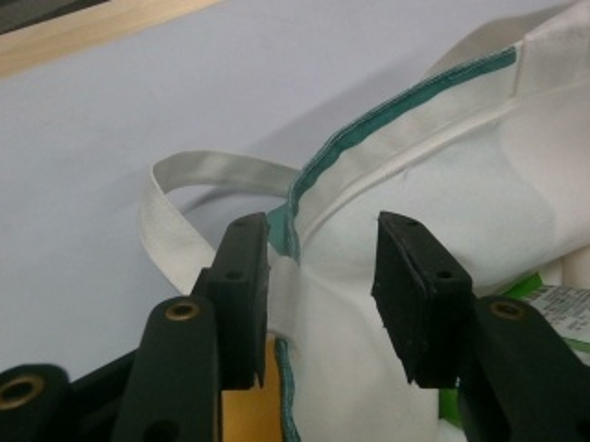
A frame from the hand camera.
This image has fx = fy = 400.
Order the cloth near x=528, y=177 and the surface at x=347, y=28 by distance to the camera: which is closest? The cloth near x=528, y=177 and the surface at x=347, y=28 differ in depth, and the closer of them is the cloth near x=528, y=177.
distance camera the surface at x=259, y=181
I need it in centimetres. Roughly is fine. The camera sees the surface at x=259, y=181 at a depth of 26 centimeters.
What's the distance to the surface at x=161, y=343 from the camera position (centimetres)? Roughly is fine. The surface at x=161, y=343 sits 6 centimeters from the camera.
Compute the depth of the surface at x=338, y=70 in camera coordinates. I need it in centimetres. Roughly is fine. The camera is separated from the surface at x=338, y=70 by 31 centimeters.
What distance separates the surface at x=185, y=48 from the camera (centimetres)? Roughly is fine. In this image, the depth of the surface at x=185, y=48 is roughly 30 centimeters.
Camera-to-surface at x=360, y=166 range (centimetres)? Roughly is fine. The distance between the lens and the surface at x=360, y=166 is 18 centimeters.
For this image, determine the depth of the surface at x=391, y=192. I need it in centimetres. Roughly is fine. The range from the camera to the surface at x=391, y=192 is 18 centimeters.
